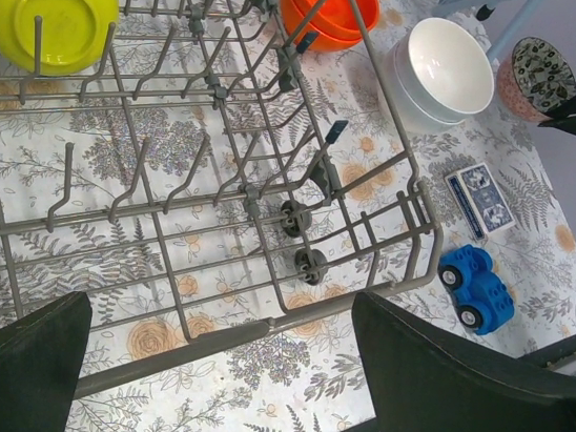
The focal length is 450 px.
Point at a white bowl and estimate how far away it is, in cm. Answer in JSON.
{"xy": [443, 65], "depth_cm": 49.5}
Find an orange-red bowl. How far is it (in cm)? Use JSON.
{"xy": [328, 44], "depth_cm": 48.7}
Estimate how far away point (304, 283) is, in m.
0.436
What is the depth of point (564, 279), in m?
0.609
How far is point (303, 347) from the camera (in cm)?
41.4
